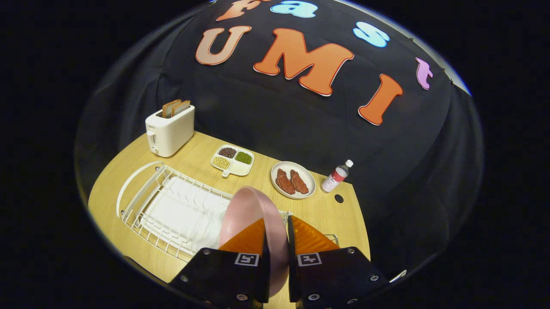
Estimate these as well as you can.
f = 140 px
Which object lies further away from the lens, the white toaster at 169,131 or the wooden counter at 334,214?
Probably the wooden counter.
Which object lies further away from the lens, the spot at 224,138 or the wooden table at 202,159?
Probably the spot at 224,138.
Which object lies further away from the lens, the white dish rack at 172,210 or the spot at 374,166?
Probably the spot at 374,166.
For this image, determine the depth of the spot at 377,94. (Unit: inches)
Close to 17.4 in.
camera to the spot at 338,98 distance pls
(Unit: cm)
It's 49.9 cm away.
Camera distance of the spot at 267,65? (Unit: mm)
Maybe 450 mm.
